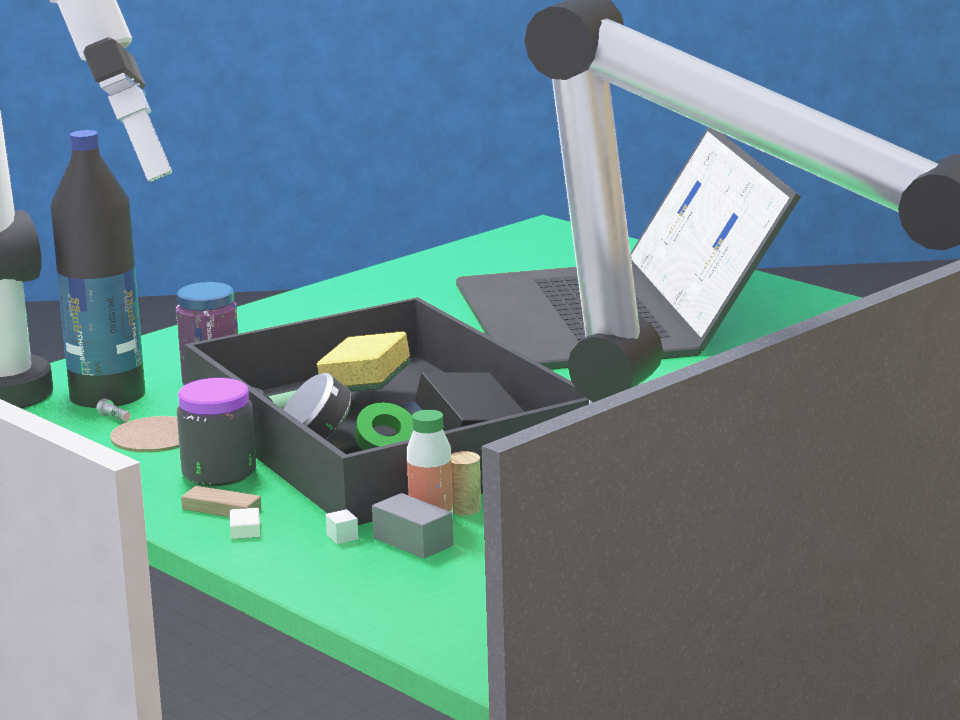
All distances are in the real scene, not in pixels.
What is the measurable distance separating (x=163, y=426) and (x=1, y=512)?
2.755 feet

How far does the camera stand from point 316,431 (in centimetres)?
227.1

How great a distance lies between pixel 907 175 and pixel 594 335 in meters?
0.347

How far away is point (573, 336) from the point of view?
2.609m

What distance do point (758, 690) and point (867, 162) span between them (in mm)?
500

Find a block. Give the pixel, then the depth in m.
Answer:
(342, 526), 2.090 m

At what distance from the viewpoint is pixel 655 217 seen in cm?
286.0

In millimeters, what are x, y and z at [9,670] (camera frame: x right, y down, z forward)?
(-351, 232, 1604)

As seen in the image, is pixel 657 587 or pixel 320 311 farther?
pixel 320 311

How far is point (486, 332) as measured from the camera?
8.685 feet

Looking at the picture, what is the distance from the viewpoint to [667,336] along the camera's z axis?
102.26 inches

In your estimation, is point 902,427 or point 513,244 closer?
point 902,427

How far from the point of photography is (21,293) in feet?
8.050

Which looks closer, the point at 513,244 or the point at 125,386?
the point at 125,386

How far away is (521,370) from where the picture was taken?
7.757 ft

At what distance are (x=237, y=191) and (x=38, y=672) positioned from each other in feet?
13.415

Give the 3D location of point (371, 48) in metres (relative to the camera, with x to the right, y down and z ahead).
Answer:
(-0.277, -0.796, 5.489)

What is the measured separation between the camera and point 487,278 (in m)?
2.833
